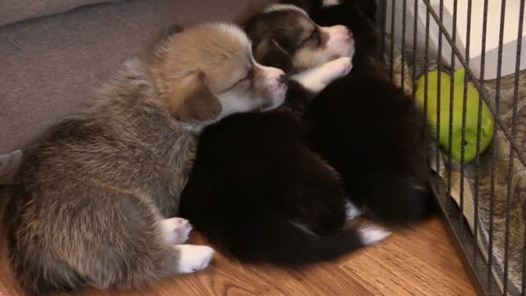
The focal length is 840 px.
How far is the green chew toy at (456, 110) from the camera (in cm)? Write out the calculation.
Endpoints: (430, 71), (475, 158)
True span ≈ 7.9 cm
Span in pixels = sqrt((475 - 430)^2 + (158 - 71)^2) = 98 px
Depth = focal length * true span / span in pixels = 840 * 7.9 / 98 = 67.7 cm
